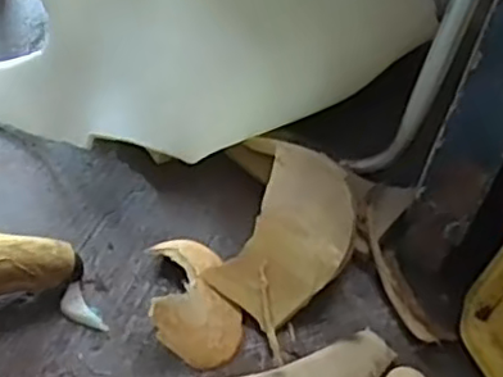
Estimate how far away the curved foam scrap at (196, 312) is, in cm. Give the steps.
Edges: (169, 240), (212, 369)
True size: about 12.4 cm
Size in the image = sqrt((212 - 169)^2 + (369 - 240)^2) = 136 px
Focal length: about 730 px
Distance from the camera = focal length * true size / size in the image = 730 * 12.4 / 136 = 66.6 cm
